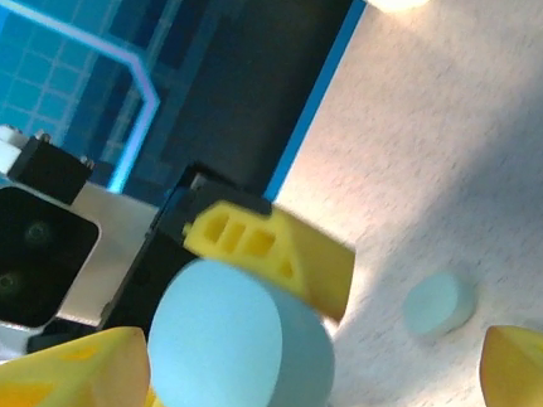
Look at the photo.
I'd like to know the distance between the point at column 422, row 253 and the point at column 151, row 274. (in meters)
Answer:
0.303 m
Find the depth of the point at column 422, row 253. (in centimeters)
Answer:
43.6 cm
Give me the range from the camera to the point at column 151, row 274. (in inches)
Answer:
7.6 in
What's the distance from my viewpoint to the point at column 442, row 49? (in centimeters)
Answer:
49.9 cm
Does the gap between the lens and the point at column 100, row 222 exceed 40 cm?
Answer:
no
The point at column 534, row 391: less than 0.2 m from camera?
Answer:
yes
